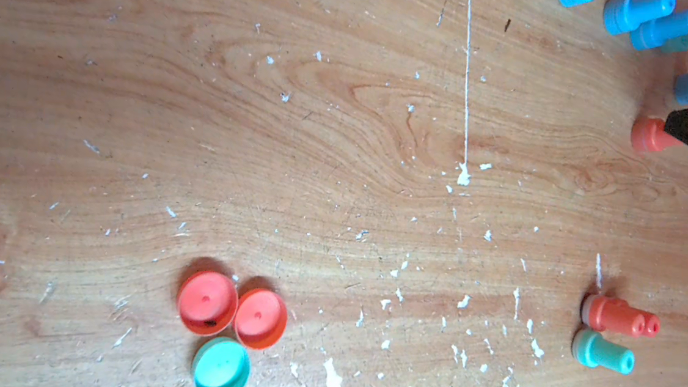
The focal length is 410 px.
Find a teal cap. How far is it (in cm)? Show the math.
Location: (219, 368)
Edges: (192, 370), (250, 370)
Size in the image = 250 - 192 = 58 px
True size ≈ 2.7 cm
Depth = focal length × true size / size in the image = 410 × 2.7 / 58 = 19.1 cm
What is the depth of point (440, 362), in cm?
26.2
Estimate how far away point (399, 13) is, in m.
0.23
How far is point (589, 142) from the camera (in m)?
0.33
